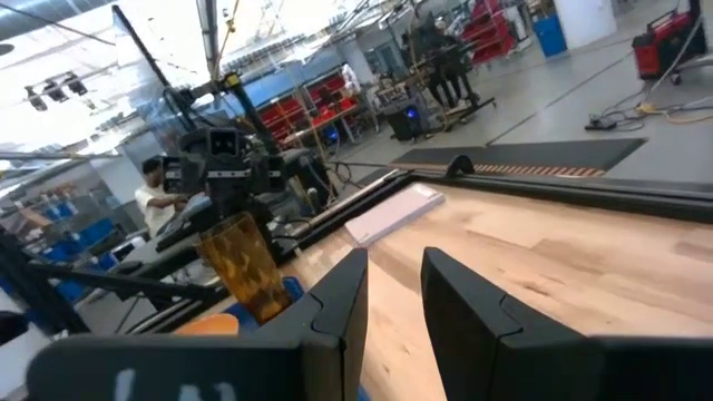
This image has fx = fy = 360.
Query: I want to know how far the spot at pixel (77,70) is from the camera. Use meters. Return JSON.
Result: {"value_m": 4.14}
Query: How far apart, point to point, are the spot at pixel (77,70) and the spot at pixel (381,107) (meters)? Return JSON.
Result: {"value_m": 3.76}
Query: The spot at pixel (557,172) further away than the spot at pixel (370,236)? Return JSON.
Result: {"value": true}
